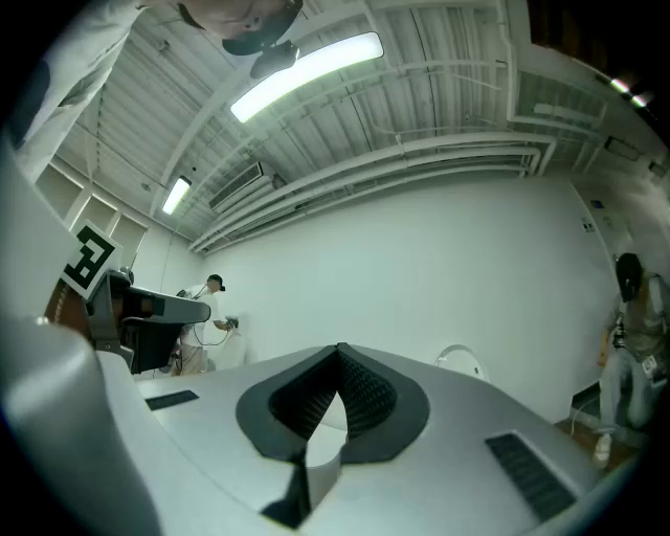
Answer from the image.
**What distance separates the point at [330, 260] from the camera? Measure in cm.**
Around 161.4 centimeters.

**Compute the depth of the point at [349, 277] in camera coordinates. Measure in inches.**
About 56.8 inches.

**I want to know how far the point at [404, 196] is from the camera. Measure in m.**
1.515 meters from the camera.

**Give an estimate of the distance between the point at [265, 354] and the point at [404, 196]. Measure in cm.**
About 226.0 centimeters, straight-line.

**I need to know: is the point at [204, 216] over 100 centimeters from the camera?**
yep

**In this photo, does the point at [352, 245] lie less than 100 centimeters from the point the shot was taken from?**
nope

